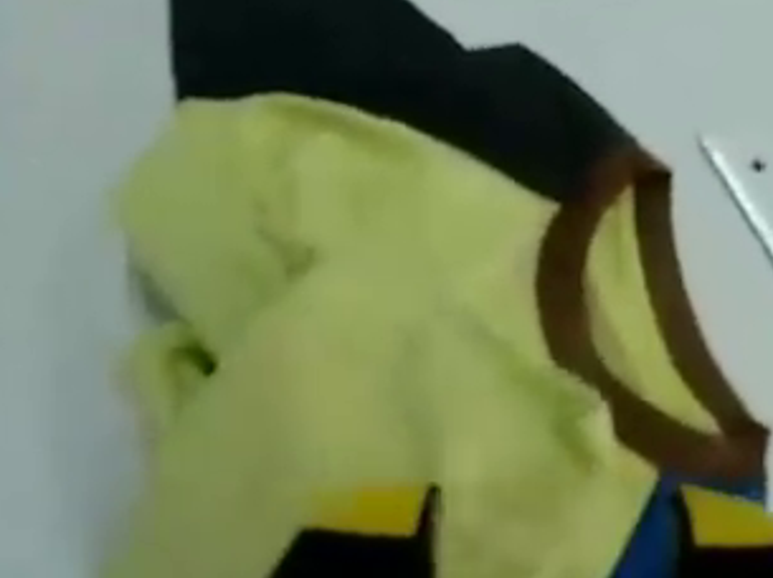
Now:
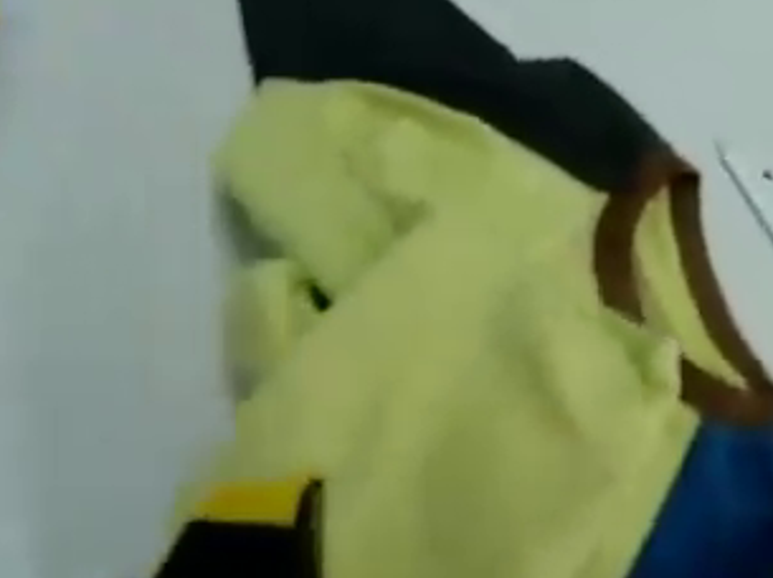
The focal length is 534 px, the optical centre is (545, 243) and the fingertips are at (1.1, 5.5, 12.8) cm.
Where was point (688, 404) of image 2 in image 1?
[644, 459]
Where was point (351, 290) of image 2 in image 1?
[244, 349]
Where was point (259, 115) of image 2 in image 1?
[170, 143]
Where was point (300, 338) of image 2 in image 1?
[180, 413]
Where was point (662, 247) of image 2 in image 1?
[623, 263]
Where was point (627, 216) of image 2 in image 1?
[579, 230]
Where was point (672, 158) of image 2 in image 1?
[638, 154]
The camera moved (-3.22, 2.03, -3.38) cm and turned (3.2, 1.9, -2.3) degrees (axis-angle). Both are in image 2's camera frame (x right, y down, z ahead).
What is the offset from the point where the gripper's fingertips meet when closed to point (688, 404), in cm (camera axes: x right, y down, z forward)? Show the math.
Same point in image 1: (644, 459)
Lens distortion: large, but it has little effect on this depth
With the camera's turn undone = (644, 459) rotated by (-3.2, -1.9, 2.3) degrees = (619, 497)
Parallax in y = 497 − 404 = 93 px
Pixels from centre = 497 − 243 = 254 px
Depth = (focal length × move down − pixels from centre × move ahead) ÷ parallax = (534 × 2.03 − 254 × (-3.38)) ÷ 93 = (1084.02 − (-858.52)) ÷ 93 = 1942.54 ÷ 93 = 20.9 cm
Right of the camera ≈ 5.9 cm
Down from the camera ≈ 6.7 cm
Offset = (right, down, depth) − fingertips = (5.9, 6.7, 20.9) − (1.1, 5.5, 12.8) = (4.8, 1.2, 8.1) cm
Between the fingers? no
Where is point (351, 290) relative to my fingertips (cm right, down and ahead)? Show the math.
Same point in image 1: (244, 349)
Lens distortion: too large to triangulate
Depth ≈ 15.3 cm
Right of the camera ≈ -5.9 cm
Down from the camera ≈ 1.4 cm
Offset = (right, down, depth) − fingertips = (-5.9, 1.4, 15.3) − (1.1, 5.5, 12.8) = (-7.0, -4.1, 2.5) cm
Between the fingers? no
